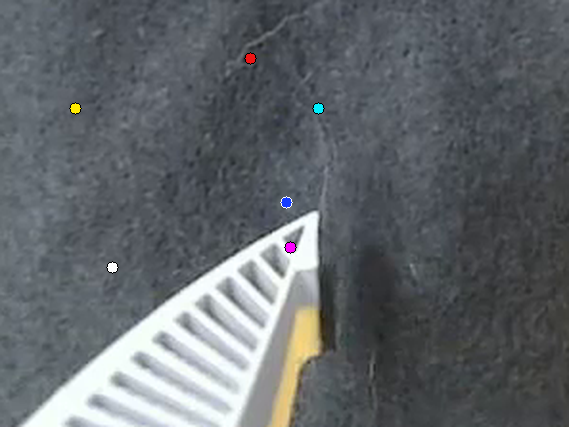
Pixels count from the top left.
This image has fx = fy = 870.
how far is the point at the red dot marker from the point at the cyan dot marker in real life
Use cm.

1.4 cm

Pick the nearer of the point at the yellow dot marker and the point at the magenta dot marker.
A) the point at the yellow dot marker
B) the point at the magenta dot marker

B)

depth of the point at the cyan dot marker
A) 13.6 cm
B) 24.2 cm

A)

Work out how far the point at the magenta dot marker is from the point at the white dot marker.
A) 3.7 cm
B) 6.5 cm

A)

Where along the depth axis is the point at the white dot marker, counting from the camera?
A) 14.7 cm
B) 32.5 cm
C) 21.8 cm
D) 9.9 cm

A)

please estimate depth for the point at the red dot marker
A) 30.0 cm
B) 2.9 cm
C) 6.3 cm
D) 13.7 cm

D)

